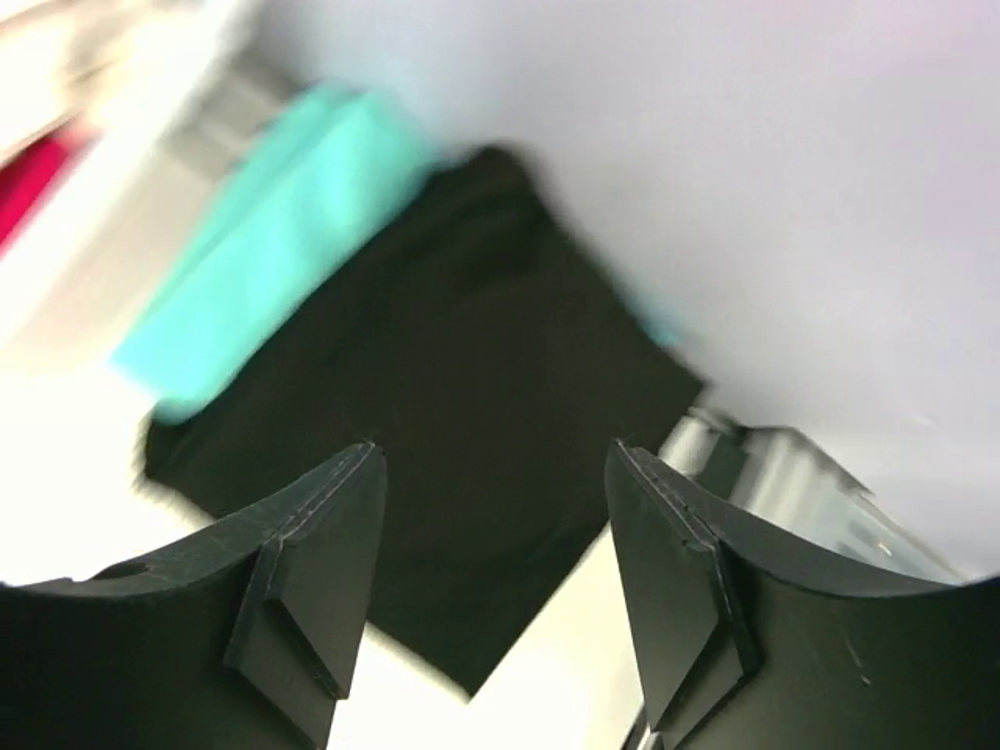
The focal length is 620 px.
1. How big is the teal t-shirt at [266, 250] along its longest side in m? Number only.
0.190
2. With the gripper opened to 0.03 m, will the teal t-shirt at [266, 250] fit between the fingers?
Nope.
3. Depth estimate for the teal t-shirt at [266, 250], please. Give it in m. Number only.
0.292
4. What is the distance between the camera and the black t-shirt at [453, 344] in m? Number only.
0.307
